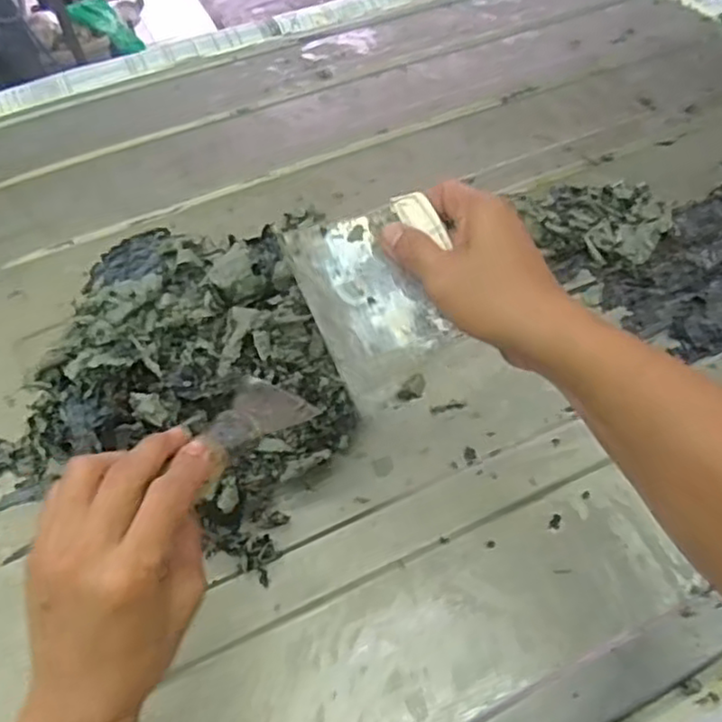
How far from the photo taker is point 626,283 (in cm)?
63.2

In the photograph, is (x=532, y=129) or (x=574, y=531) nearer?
(x=574, y=531)

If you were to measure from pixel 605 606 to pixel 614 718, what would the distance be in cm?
6.9

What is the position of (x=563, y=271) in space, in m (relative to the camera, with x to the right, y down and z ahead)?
(0.192, -0.085, 0.645)

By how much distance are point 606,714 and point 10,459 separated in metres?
0.48

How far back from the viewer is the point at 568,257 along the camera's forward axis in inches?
25.70

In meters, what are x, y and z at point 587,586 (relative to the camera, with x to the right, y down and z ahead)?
(0.160, 0.158, 0.479)

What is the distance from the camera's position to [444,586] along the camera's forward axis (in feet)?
1.57

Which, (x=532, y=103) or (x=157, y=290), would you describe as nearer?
(x=157, y=290)

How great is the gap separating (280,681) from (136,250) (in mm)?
359

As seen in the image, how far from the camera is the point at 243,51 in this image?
0.98m

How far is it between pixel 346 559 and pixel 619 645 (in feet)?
0.63

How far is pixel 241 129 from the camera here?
83.6 cm

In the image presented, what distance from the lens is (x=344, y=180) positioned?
76.0cm

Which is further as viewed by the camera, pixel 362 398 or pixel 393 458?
pixel 393 458

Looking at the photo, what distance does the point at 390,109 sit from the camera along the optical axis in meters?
0.84

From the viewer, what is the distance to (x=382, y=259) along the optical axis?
17.45 inches

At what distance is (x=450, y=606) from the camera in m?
0.47

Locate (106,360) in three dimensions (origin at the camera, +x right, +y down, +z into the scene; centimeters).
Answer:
(-19.1, 0.0, 51.1)

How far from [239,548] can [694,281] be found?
46.8 centimetres

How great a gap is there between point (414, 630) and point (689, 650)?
0.18m

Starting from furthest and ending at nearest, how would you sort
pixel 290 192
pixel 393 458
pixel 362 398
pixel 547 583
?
pixel 290 192 > pixel 393 458 > pixel 547 583 > pixel 362 398

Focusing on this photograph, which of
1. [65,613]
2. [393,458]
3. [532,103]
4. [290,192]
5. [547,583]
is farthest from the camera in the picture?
[532,103]
